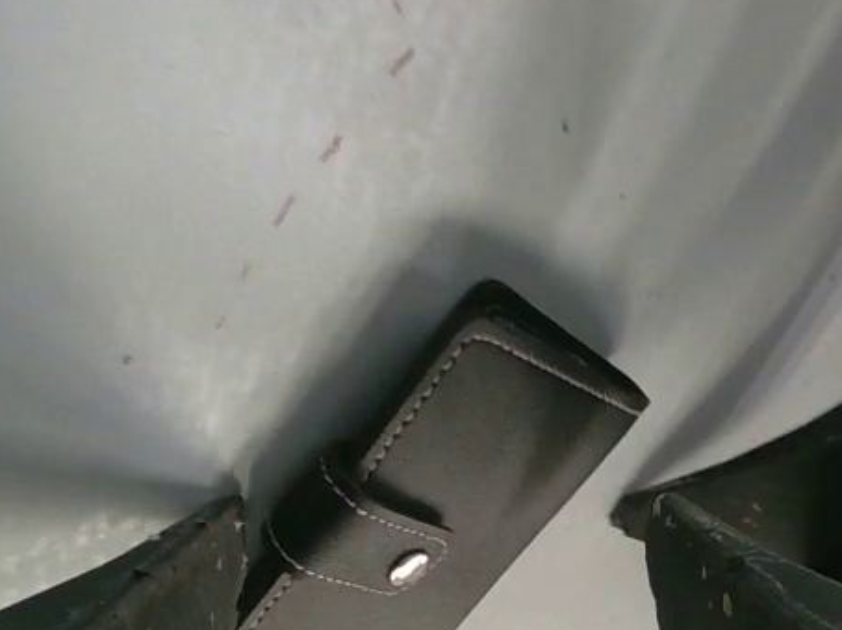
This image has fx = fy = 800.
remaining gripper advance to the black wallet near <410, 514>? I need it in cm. 0.6 cm.
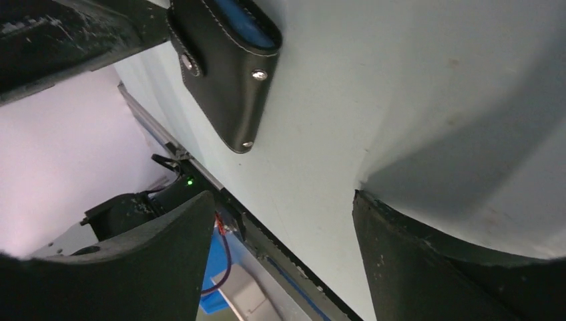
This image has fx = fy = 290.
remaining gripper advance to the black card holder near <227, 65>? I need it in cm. 4.6 cm.
